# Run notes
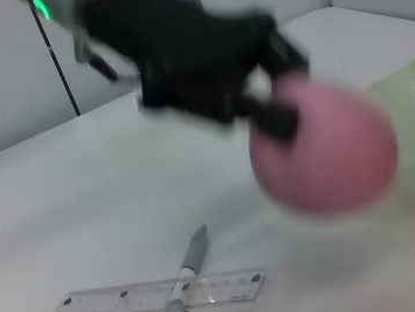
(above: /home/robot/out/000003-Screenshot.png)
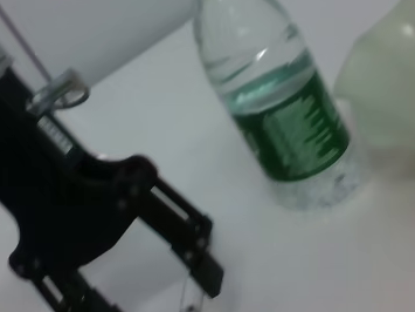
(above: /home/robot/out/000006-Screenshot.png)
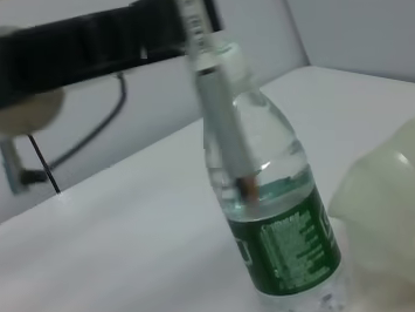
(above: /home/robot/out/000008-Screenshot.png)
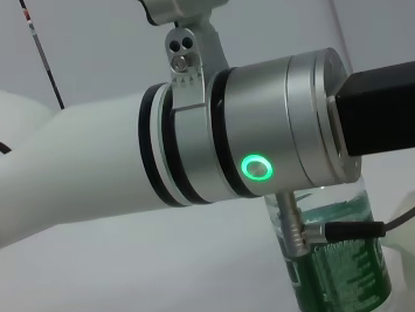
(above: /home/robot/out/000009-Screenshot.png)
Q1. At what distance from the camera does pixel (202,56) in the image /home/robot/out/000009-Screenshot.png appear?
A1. About 33.8 centimeters from the camera.

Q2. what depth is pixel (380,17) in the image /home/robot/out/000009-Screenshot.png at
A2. Depth: 80.2 centimeters.

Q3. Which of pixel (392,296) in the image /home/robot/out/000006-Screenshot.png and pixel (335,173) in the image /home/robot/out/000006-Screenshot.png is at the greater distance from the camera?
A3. I think pixel (335,173) in the image /home/robot/out/000006-Screenshot.png.

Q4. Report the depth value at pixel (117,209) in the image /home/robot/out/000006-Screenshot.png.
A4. About 35.4 centimeters from the camera.

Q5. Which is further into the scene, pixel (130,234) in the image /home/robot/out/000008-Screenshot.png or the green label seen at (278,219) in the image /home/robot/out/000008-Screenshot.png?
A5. My answer is pixel (130,234) in the image /home/robot/out/000008-Screenshot.png.

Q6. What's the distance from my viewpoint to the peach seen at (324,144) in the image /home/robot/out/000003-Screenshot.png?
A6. 31.9 centimeters or so.

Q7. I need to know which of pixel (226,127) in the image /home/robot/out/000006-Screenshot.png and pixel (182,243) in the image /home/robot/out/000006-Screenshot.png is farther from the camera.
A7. It's pixel (226,127) in the image /home/robot/out/000006-Screenshot.png.

